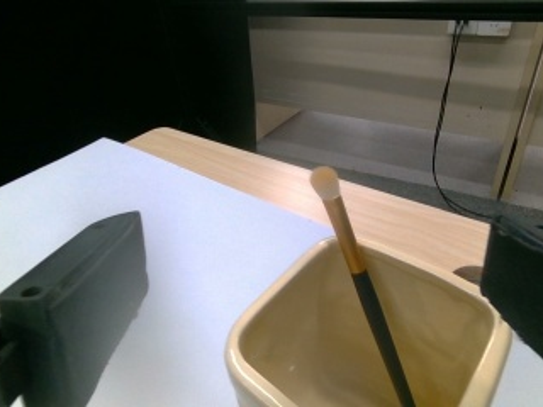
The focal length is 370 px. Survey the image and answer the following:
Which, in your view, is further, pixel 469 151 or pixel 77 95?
pixel 469 151

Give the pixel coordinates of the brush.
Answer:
(357, 258)

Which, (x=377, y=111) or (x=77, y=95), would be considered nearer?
(x=77, y=95)

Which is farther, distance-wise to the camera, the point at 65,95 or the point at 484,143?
the point at 484,143

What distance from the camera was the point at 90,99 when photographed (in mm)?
1191

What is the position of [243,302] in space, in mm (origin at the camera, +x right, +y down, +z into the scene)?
(-22, 77, 287)

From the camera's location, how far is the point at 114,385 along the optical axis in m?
0.244

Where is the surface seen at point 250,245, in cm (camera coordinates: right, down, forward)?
(-1.9, 3.8, 33.9)

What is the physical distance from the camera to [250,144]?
1.463 meters

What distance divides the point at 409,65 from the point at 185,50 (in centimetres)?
81.3

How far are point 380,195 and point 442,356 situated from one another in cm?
26.5

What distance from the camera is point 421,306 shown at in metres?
0.157

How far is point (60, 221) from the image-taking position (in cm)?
40.8

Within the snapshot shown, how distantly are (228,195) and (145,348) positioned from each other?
0.188m

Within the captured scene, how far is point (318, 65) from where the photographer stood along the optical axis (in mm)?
1499

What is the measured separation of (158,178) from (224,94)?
100.4cm

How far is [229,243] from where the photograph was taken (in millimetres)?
344

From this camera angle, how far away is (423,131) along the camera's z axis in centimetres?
161.1

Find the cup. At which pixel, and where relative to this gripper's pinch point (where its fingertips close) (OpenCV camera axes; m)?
(267, 333), offset (-0.013, 0.046, 0.037)
